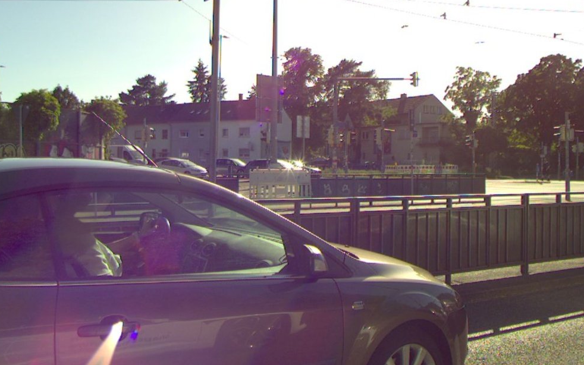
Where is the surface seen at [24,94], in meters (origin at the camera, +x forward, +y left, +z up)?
(23.01, 11.05, 3.48)

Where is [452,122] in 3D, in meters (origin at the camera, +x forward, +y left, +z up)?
(78.42, -20.57, 7.66)

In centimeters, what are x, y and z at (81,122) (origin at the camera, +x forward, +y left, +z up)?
(2933, 1097, 300)

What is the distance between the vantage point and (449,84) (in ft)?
254

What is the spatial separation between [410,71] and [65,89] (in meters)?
22.2

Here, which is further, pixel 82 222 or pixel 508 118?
pixel 508 118

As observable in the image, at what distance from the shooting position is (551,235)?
8053mm

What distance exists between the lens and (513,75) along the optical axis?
7264cm

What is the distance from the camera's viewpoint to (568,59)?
8221 cm

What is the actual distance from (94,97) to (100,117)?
999 mm

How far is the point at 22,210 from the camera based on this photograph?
9.39ft

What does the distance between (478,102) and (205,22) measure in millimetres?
78305

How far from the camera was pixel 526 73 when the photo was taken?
7041cm

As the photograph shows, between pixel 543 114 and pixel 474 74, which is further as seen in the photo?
pixel 474 74

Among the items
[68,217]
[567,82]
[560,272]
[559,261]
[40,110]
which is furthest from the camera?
[567,82]

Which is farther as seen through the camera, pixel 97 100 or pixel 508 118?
pixel 508 118

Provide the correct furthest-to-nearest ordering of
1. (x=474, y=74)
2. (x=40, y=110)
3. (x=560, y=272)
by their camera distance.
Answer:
(x=474, y=74), (x=40, y=110), (x=560, y=272)

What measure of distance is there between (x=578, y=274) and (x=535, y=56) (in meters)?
70.5

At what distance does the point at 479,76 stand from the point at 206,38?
75.5 metres

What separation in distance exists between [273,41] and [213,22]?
1197 inches

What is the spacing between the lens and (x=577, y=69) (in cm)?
7841

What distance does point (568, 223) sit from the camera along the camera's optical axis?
27.5 feet

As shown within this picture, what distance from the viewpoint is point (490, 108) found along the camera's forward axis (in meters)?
69.1
